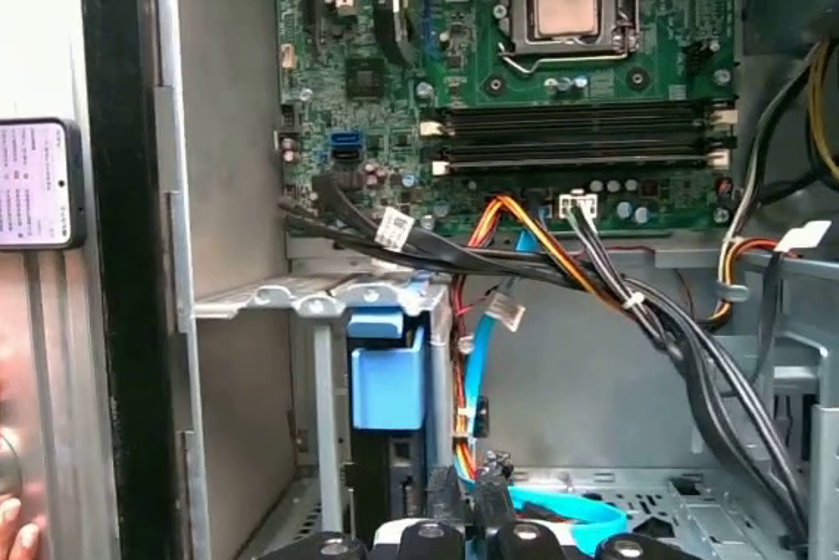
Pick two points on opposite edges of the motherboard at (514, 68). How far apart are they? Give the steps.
Physical size ≈ 24.2 cm
Edges: (281, 68), (733, 68)
Size in pixels = 733 - 281 = 452 px
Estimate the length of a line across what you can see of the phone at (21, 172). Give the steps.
Physical size ≈ 7.8 cm
Edges: (19, 120), (24, 250)
Size in pixels = sqrt((24 - 19)^2 + (250 - 120)^2) = 130 px
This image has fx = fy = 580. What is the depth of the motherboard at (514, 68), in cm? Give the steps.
Depth = focal length * physical size / size in pixels = 580 * 24.2 / 452 = 31.1 cm
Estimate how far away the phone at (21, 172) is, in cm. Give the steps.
Depth = focal length * physical size / size in pixels = 580 * 7.8 / 130 = 34.8 cm
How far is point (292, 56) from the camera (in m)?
0.318
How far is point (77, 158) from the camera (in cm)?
34.8
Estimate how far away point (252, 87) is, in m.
0.294
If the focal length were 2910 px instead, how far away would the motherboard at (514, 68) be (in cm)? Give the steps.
Depth = focal length * physical size / size in pixels = 2910 * 24.2 / 452 = 155.8 cm
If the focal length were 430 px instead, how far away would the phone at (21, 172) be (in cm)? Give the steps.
Depth = focal length * physical size / size in pixels = 430 * 7.8 / 130 = 25.8 cm
